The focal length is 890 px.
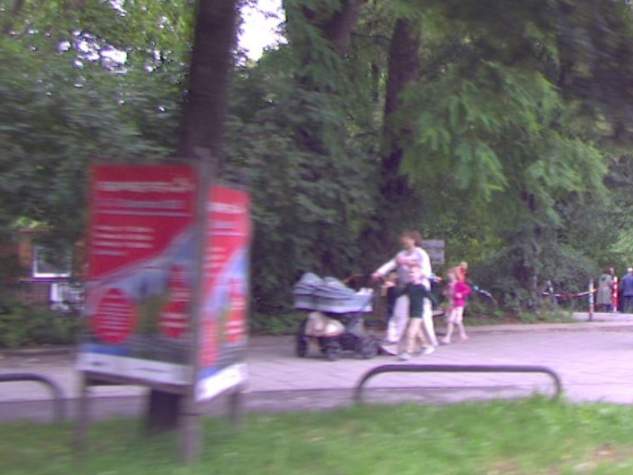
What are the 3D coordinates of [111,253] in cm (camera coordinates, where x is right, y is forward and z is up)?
(-119, 559, -9)

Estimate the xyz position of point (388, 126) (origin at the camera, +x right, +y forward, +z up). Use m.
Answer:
(1.15, 13.85, 1.66)

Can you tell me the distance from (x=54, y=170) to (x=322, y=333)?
3.88 metres

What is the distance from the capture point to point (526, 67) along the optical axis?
628 centimetres

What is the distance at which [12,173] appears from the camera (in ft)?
37.1

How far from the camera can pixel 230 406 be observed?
6.90 meters

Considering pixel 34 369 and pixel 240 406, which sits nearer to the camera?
pixel 34 369

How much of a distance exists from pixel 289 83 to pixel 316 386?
16.4ft

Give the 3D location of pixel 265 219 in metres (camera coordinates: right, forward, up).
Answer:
(-0.62, 12.17, 0.22)

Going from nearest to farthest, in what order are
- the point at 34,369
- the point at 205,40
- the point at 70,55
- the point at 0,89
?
the point at 205,40
the point at 34,369
the point at 0,89
the point at 70,55

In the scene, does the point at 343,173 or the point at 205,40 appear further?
the point at 343,173

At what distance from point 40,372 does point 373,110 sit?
940cm

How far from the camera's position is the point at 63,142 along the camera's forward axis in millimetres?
11885

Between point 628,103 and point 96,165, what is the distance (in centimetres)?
327

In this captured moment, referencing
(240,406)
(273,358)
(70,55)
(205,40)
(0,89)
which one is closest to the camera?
(205,40)

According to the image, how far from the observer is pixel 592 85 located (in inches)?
213

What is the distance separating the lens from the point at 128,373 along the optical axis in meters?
5.42

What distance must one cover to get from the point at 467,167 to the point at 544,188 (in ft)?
9.88

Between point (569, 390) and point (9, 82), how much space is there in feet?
27.2

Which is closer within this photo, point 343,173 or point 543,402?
point 543,402

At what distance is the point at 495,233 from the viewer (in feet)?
57.0

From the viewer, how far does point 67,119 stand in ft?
40.1

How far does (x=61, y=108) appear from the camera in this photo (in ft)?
39.2
